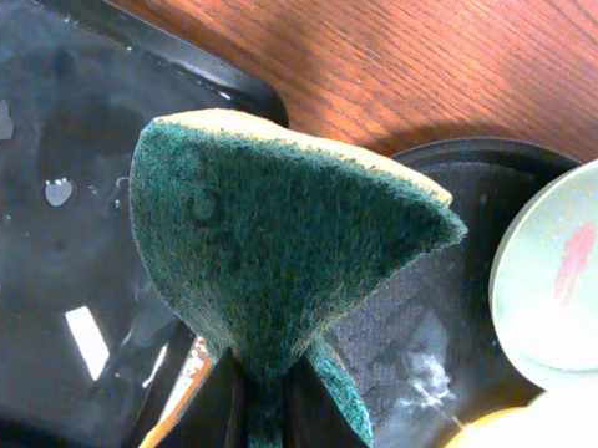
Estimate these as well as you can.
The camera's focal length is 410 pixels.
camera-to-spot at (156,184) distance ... 8.4 cm
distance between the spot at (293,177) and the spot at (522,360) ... 30.8 cm
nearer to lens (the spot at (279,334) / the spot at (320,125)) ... the spot at (279,334)
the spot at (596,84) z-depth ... 31.7 cm
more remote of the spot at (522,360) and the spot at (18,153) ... the spot at (522,360)
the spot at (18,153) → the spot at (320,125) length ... 18.5 cm
